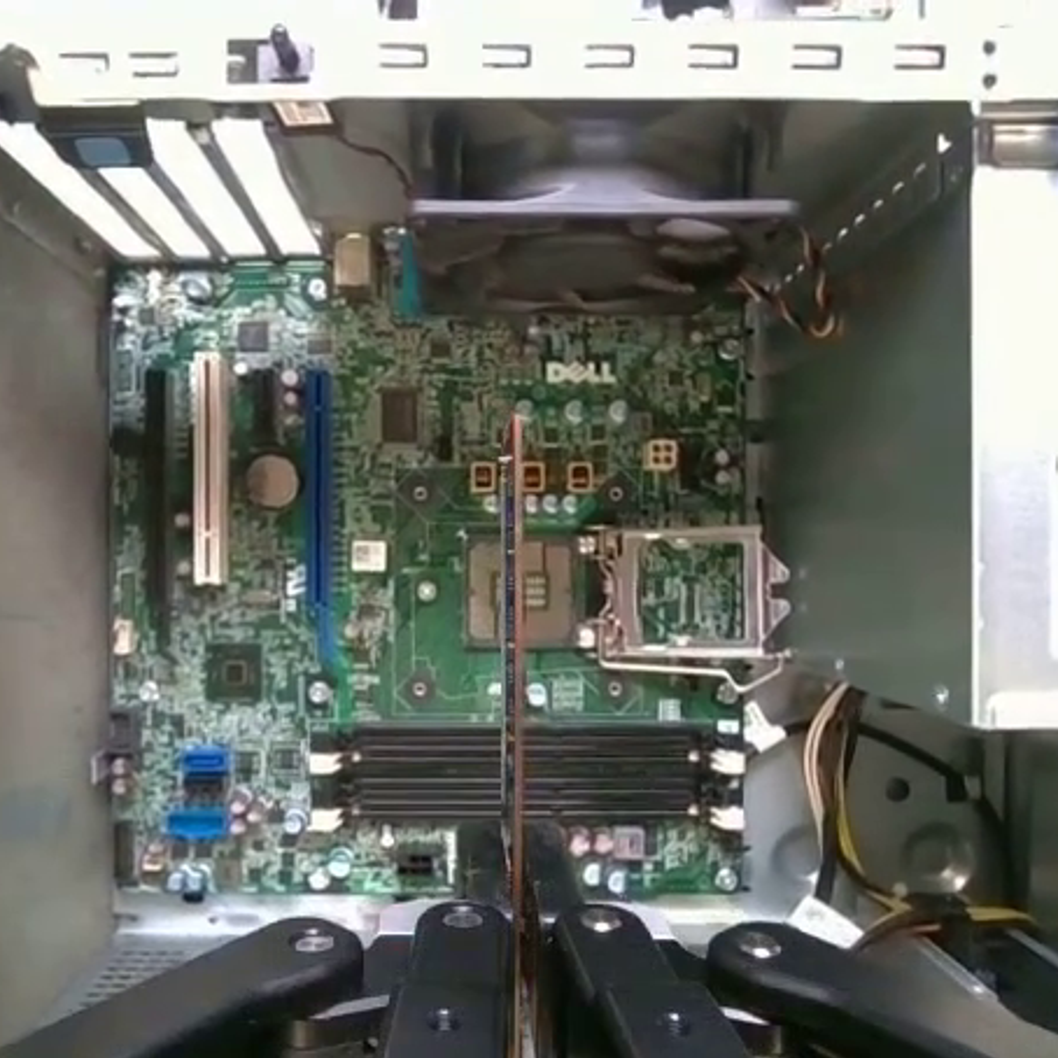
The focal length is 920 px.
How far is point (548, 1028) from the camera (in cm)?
11.5
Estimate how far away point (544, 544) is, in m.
0.35
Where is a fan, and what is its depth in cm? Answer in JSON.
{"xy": [555, 215], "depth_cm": 21.2}
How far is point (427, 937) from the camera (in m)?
0.11
